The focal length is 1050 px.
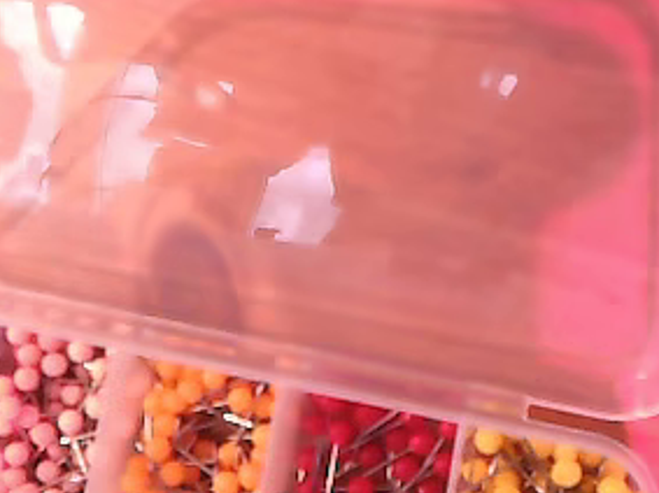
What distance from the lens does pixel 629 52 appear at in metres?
0.154

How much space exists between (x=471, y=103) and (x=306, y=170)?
2.7 cm

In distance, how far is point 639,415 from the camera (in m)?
0.137

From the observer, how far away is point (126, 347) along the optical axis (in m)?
0.149

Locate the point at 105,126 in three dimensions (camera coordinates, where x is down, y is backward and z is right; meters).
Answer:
(-0.019, -0.170, -0.036)

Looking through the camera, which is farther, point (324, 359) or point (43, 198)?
point (43, 198)

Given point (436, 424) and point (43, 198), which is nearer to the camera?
point (436, 424)

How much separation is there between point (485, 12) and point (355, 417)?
63mm

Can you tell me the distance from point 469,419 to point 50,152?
81 millimetres

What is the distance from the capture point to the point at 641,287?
0.492ft

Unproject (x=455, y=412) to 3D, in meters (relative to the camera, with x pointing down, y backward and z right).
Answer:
(0.022, -0.138, 0.017)

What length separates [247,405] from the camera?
15.3 cm

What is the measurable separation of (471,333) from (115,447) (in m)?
0.054

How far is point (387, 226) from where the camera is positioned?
0.159m

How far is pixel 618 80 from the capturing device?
0.506 feet

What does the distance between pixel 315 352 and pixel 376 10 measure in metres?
0.054

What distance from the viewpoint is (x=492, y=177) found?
15.7 cm

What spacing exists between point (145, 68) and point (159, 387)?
2.05 inches

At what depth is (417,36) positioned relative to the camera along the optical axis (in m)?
0.161

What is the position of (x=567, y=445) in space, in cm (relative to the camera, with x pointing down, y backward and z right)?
(2.7, -14.1, 3.2)

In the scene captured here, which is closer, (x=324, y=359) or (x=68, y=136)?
(x=324, y=359)
